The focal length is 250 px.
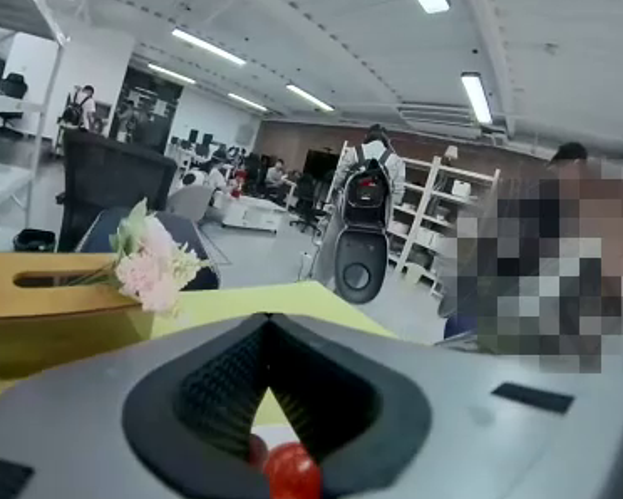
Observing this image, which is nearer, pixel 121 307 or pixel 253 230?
pixel 121 307

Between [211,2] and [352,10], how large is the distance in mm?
1817

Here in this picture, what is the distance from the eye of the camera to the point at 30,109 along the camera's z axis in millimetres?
637

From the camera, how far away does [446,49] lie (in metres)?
2.177

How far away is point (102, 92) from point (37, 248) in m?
4.452

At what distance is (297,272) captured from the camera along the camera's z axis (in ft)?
9.528

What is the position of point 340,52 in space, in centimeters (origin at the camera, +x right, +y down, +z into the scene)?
(50.6, -256.8, 275.2)

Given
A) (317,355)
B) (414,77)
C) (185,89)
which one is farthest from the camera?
(185,89)

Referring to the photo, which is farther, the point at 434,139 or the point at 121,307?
the point at 434,139

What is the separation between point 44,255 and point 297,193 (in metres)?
4.862

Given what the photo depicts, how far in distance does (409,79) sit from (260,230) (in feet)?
10.588

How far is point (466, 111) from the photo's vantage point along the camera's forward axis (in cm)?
332.4

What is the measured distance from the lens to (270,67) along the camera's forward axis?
3882 mm

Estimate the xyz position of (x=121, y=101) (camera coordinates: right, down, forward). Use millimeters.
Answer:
(-3876, -2943, 3641)

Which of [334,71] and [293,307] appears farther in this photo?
[334,71]

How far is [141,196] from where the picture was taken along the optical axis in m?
0.893

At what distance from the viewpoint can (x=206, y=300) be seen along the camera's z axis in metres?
0.487

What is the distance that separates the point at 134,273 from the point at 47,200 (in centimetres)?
319.9

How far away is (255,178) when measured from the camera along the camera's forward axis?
4.473 m

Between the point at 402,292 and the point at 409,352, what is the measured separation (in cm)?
367.4

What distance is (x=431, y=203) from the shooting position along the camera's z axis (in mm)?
4236

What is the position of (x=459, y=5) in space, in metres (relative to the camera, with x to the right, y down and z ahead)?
(1.432, -1.962, 1.460)

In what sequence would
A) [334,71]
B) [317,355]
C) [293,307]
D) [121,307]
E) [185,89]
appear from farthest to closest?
[185,89] > [334,71] > [293,307] > [121,307] > [317,355]
